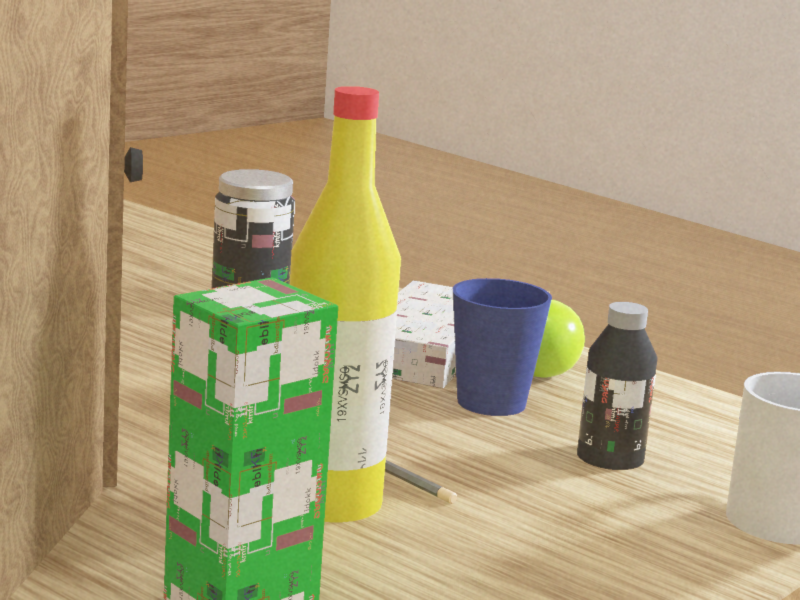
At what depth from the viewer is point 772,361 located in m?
3.43

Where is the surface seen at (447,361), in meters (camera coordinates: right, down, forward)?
(0.041, 0.053, 1.435)

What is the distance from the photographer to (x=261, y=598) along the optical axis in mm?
995

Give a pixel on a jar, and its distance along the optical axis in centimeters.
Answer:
(252, 227), 153.6 centimeters

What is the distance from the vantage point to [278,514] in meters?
0.98

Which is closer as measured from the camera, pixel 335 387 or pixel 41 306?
pixel 41 306

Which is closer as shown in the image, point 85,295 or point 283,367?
point 283,367

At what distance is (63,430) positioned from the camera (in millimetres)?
1089

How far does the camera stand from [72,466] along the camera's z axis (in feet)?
3.66

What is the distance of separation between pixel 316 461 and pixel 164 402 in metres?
0.39

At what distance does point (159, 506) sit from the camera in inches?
46.07

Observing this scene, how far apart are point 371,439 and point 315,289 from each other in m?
0.12

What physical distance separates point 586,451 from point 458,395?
0.14 meters

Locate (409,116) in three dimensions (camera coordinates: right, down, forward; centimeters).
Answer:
(3.0, -57.8, 520.2)

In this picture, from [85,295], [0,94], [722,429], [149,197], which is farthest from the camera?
[149,197]

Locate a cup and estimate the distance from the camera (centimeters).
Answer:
[497, 342], 135.5 centimeters

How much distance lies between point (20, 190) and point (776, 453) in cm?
55.8

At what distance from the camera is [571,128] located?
15.590ft

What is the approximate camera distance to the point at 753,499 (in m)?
1.19
